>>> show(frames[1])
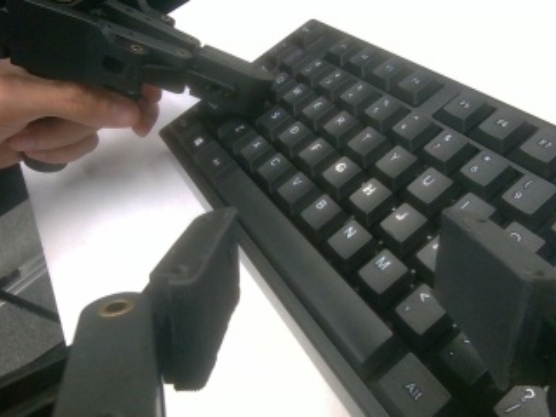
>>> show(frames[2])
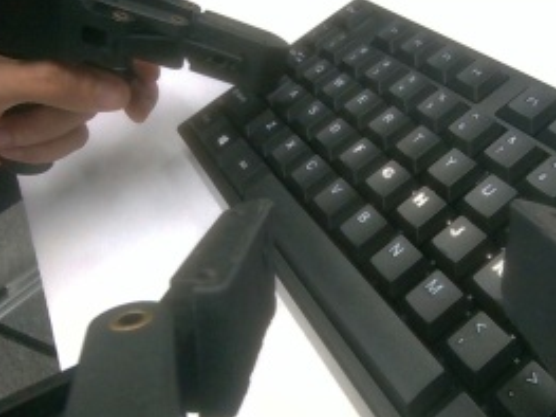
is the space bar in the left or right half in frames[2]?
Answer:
right
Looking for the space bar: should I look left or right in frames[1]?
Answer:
right
